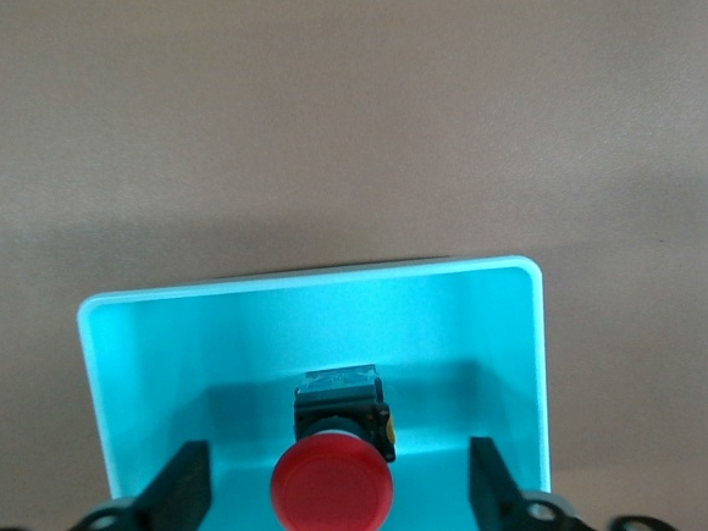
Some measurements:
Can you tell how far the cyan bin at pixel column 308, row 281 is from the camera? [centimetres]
Approximately 18.5 centimetres
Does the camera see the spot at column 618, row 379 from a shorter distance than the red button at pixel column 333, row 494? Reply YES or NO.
NO
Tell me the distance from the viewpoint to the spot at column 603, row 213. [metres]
Approximately 0.210 metres
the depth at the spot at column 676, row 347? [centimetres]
Approximately 21.9 centimetres
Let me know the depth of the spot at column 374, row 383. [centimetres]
Approximately 20.4 centimetres
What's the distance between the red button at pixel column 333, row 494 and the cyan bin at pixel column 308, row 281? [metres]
Approximately 0.077 metres
